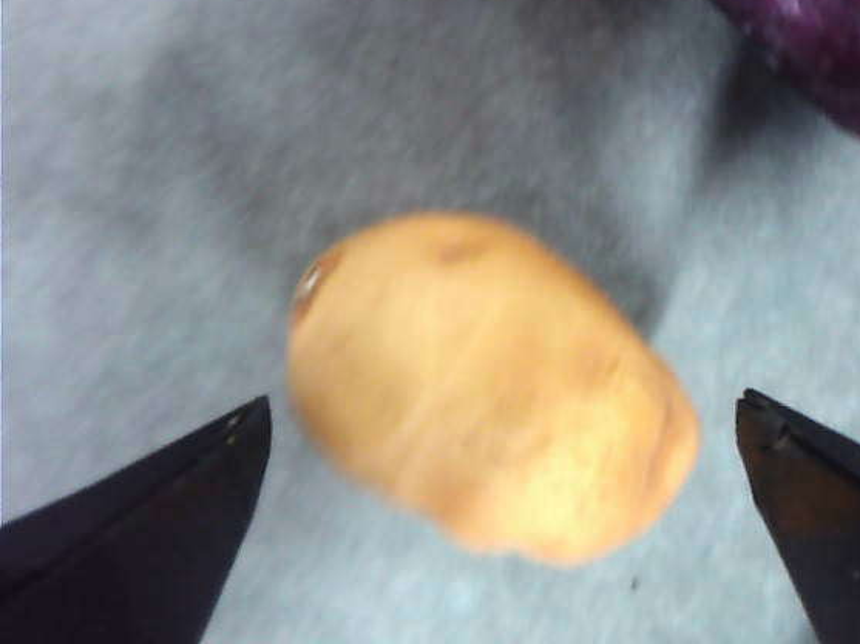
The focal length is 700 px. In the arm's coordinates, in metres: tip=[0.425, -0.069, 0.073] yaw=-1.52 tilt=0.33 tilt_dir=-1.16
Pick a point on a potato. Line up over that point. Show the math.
Potato: pixel (468, 377)
Going straight down, the gripper lands at: (508, 439)
Gap right in the image ≈ -0.006 m
Gap up in the image ≈ 0.012 m
Image right, in the arm's axes = (cos(yaw), sin(yaw)) = (cos(-1.52), sin(-1.52)) = (0.051, -0.999)
Image up, in the arm's axes = (-sin(yaw), cos(yaw)) = (0.999, 0.051)
Move = gap right × image right + gap up × image up = -0.006 × (0.051, -0.999) + 0.012 × (0.999, 0.051) = (0.012, 0.007) m
New position = tip + move = (0.425, -0.069) + (0.012, 0.007) = (0.437, -0.062) m
Distance to move = √(0.012² + 0.007²) = 0.014 m
Lined up already (within 0.02 m)? 0.014 < 0.02, so yes
